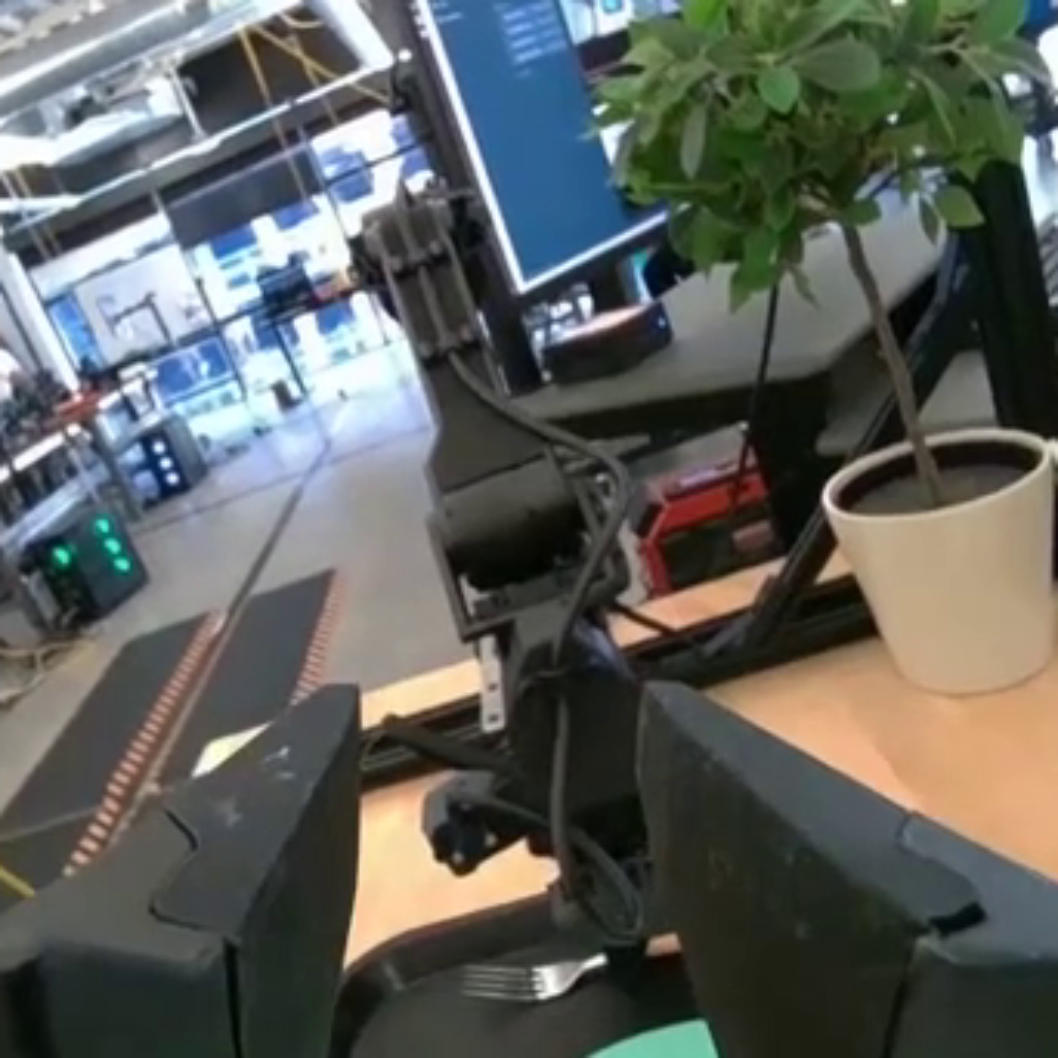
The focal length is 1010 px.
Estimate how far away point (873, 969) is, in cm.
6.3
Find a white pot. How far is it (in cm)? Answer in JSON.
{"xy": [948, 558], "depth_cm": 59.4}
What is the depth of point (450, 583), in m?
0.48
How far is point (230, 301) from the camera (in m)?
5.59
